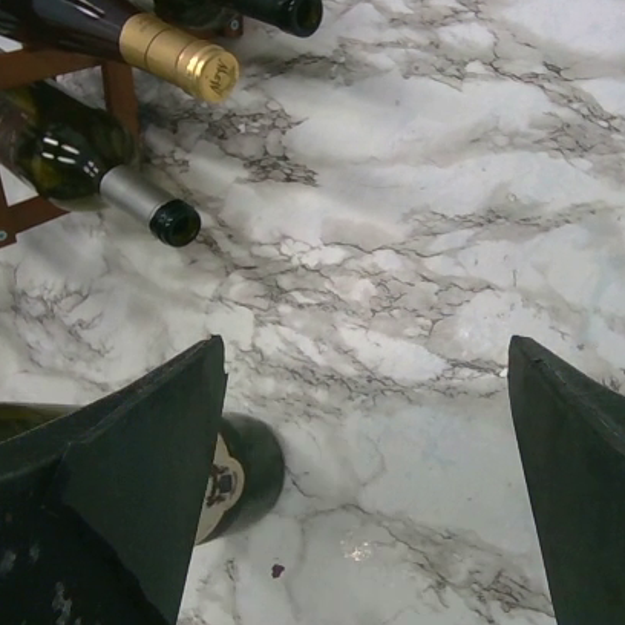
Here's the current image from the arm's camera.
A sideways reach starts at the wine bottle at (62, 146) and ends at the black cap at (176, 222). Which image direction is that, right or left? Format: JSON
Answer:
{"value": "right"}
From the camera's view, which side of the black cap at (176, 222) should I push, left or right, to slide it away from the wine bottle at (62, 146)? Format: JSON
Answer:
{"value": "left"}
